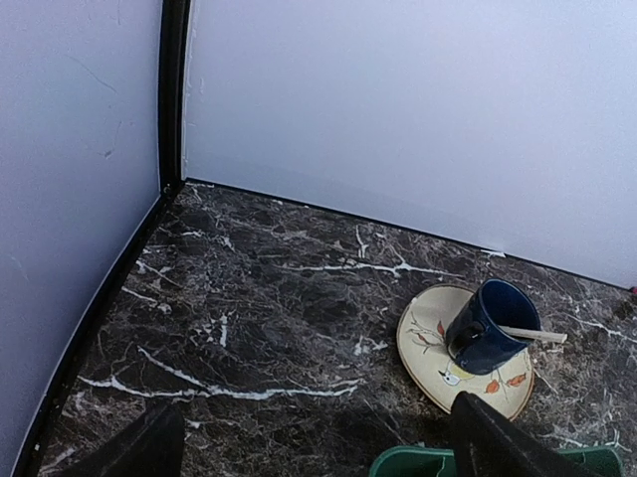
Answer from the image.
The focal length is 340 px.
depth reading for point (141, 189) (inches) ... 17.8
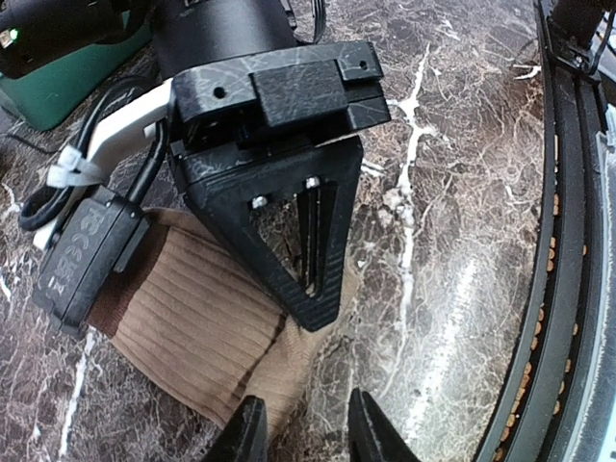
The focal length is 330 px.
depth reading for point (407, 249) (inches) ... 6.8
